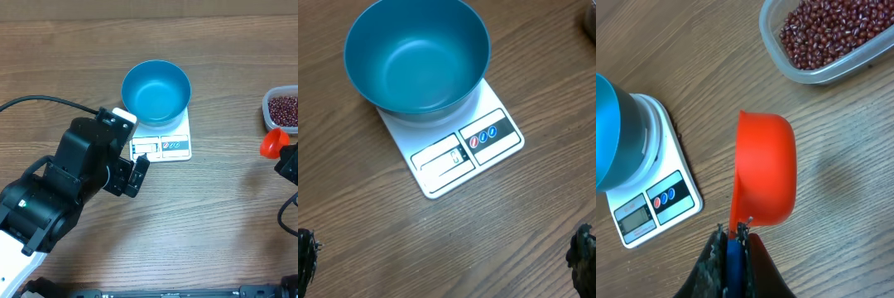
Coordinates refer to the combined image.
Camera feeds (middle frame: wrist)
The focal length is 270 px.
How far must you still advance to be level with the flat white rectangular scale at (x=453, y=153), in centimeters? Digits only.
24.1

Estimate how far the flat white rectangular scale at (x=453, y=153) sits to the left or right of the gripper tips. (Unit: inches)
right 0.4

